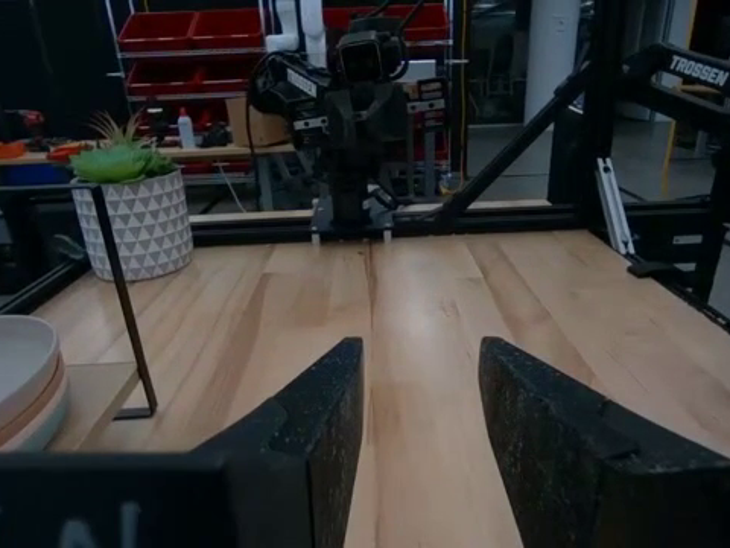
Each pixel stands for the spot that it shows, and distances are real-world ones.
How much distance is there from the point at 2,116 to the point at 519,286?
3851mm

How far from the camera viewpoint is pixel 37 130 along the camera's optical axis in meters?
3.06

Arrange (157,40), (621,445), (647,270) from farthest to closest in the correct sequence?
(157,40) > (647,270) > (621,445)

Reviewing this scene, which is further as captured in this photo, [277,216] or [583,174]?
[277,216]

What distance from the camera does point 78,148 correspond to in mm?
2829

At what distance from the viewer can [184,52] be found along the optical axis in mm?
3609

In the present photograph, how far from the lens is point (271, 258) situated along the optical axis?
70.3 centimetres

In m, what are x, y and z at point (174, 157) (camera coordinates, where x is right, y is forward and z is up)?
(-1.045, 2.747, 0.639)

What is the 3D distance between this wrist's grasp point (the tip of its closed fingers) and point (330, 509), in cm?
4.4

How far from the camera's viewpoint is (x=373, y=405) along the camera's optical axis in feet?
1.26

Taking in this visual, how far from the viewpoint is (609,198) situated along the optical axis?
68.2 centimetres

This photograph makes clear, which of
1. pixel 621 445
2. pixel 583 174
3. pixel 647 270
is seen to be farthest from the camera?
pixel 583 174

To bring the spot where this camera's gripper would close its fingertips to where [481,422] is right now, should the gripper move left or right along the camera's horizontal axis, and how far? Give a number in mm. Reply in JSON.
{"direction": "right", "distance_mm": 71}

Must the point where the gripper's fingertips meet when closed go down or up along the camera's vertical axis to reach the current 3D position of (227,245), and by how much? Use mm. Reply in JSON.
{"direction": "up", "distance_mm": 63}

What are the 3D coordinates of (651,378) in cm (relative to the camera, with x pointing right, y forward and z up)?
(23.8, 39.5, -8.6)

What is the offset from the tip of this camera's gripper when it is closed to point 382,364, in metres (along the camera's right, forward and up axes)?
(0.001, 0.329, -0.061)

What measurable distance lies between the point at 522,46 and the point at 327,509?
17.644ft

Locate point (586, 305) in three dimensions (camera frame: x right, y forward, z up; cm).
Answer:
(23.9, 51.9, -3.4)

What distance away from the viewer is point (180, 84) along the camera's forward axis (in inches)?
142.51

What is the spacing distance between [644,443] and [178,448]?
0.35 meters

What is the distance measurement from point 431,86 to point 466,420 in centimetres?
248.6

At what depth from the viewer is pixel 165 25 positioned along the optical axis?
369.0 centimetres

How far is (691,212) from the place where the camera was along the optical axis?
2.349 feet

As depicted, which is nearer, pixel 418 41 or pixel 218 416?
pixel 218 416

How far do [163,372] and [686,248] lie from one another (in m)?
0.74

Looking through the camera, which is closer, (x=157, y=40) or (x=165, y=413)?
(x=165, y=413)

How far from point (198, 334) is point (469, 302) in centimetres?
28.9
